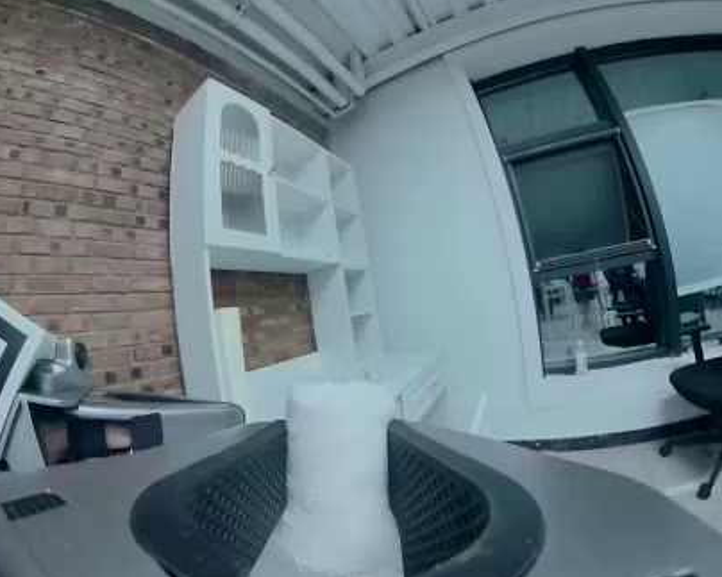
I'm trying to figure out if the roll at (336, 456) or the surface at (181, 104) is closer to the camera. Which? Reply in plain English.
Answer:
Of the two, the roll at (336, 456) and the surface at (181, 104), the one nearest the camera is the roll at (336, 456).
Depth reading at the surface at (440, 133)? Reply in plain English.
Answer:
The surface at (440, 133) sits 1.57 m from the camera.
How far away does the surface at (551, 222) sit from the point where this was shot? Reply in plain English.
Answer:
The photo places the surface at (551, 222) at a depth of 1.52 m.
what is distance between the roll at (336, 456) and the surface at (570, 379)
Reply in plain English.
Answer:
The actual distance between the roll at (336, 456) and the surface at (570, 379) is close to 1.81 m.
